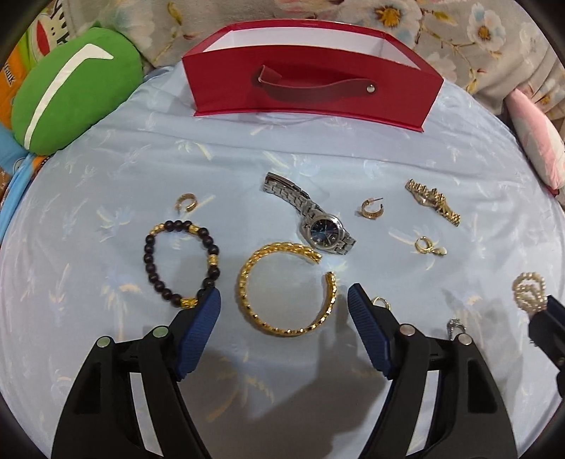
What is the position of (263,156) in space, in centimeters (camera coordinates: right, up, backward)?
(-1.6, 6.3, -18.0)

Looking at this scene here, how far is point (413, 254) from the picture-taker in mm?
142

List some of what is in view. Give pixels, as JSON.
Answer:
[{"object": "gold bangle", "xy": [288, 290]}]

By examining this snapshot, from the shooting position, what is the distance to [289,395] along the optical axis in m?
0.094

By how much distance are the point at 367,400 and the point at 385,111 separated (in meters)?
0.302

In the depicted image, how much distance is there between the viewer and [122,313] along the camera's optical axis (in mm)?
112

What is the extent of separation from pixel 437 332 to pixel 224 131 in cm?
26.8

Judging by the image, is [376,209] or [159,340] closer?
[159,340]

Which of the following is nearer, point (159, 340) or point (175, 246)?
point (159, 340)

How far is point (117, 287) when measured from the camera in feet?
0.401

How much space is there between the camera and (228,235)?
0.149 m

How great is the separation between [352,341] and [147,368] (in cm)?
10.7

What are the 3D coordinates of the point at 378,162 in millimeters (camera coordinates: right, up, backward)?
(90, 63, -183)

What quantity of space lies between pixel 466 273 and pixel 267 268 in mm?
164

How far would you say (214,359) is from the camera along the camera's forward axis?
0.340 feet

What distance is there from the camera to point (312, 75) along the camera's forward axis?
20.2 cm

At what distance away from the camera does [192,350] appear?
0.237 feet

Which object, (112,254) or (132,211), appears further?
(132,211)
